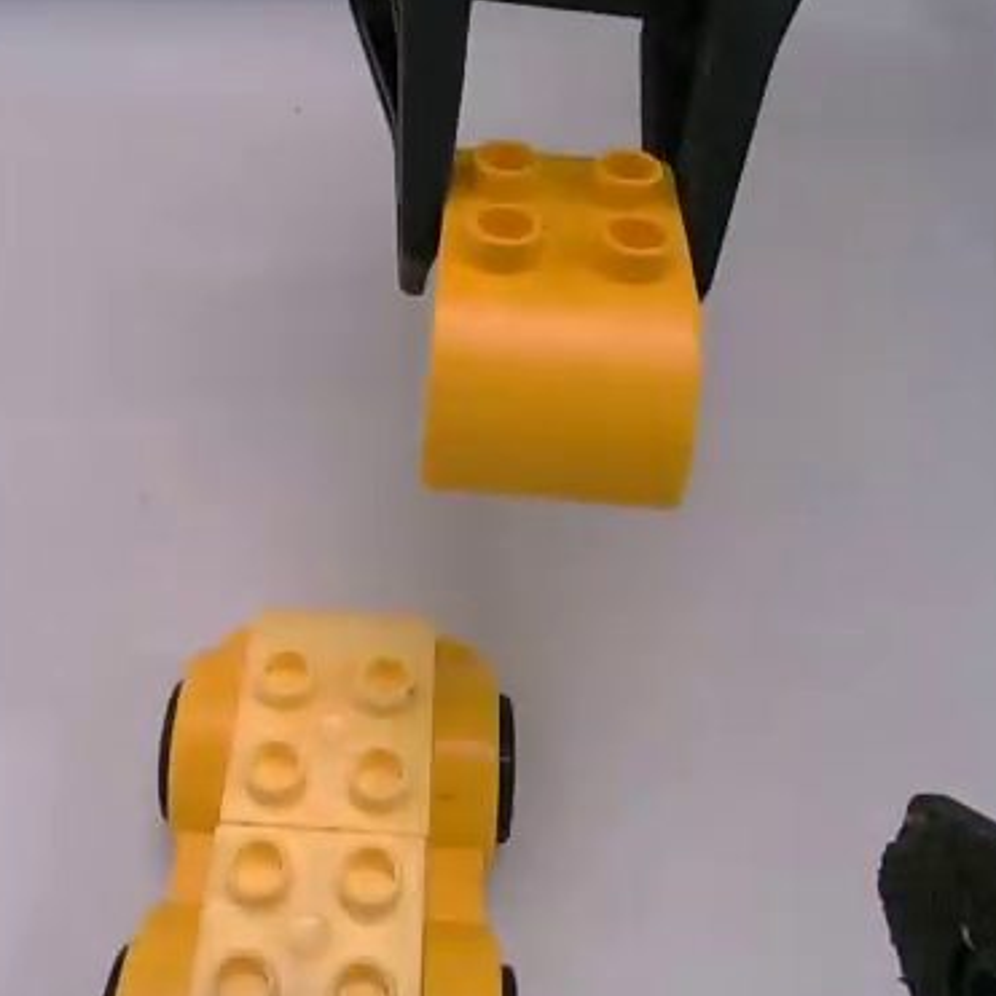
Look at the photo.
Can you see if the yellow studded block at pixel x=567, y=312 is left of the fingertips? No.
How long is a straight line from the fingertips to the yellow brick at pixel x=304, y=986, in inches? 2.3 in.
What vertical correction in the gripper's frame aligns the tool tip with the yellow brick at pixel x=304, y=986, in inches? 2.0 in down.
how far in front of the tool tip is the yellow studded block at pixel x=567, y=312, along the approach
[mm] 47 mm.
